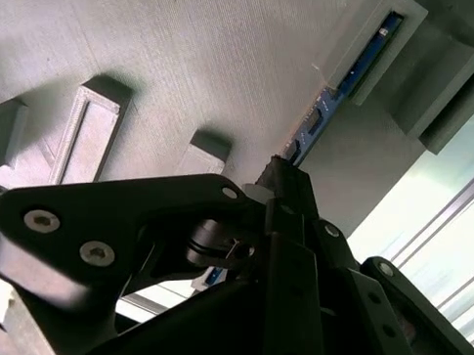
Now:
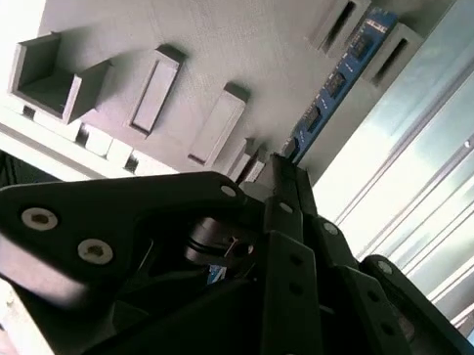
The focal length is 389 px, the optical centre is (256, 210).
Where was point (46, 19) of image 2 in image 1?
out of view
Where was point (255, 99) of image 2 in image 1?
[239, 151]
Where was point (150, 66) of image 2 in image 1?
[78, 108]
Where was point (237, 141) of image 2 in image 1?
hidden
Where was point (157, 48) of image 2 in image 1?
[89, 81]
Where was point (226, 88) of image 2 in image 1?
[195, 138]
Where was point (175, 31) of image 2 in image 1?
[114, 55]
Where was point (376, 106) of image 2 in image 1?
[417, 161]
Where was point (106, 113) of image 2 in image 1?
[23, 171]
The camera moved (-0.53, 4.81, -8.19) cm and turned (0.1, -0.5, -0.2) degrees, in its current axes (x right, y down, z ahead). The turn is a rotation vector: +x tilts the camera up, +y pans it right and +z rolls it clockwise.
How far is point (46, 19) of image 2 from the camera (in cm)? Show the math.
Match in image 1: out of view, so can't triangulate
Depth by eye ≈ 23.7 cm
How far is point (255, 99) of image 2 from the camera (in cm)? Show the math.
Match in image 1: (239, 151)
Lens distortion: small
Without the rotation = (239, 151) rotated by (-0.1, 0.5, 0.2) degrees = (243, 152)
Disparity in y = 152 - 99 = 53 px
Pixels from centre = 152 - 210 = -58 px
Depth = (focal length · move down - pixels from centre · move ahead) / disparity = (389 · 4.81 - (-58) · (-8.19)) / 53 = (1871.09 - 475.02) / 53 = 1396.07 / 53 = 26.3 cm
